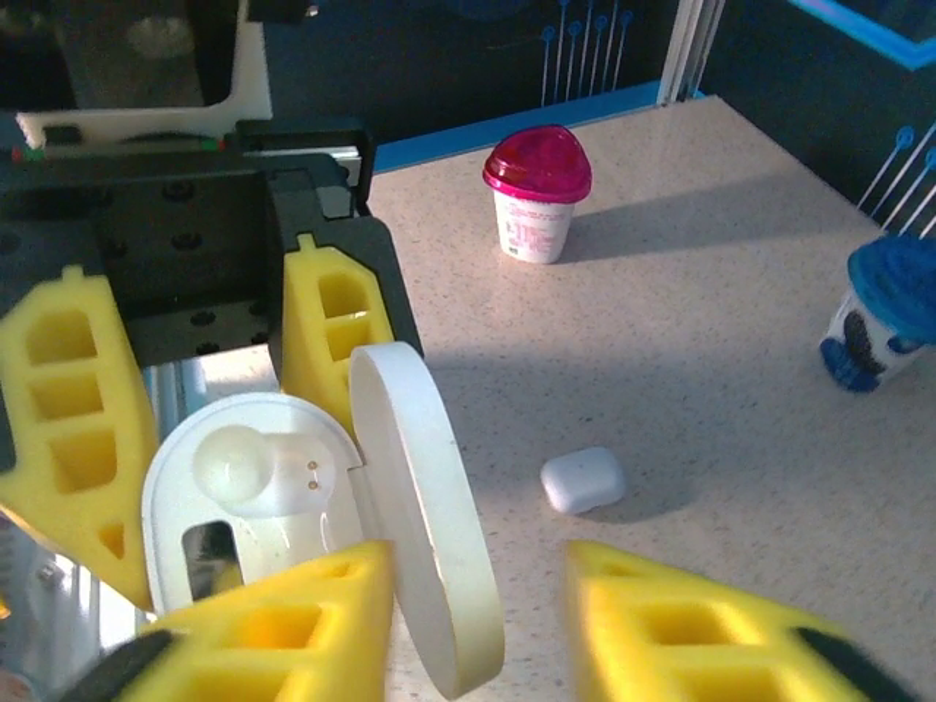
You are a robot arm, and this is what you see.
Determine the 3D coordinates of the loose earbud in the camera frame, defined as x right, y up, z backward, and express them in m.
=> (0.082, -0.089, -0.418)
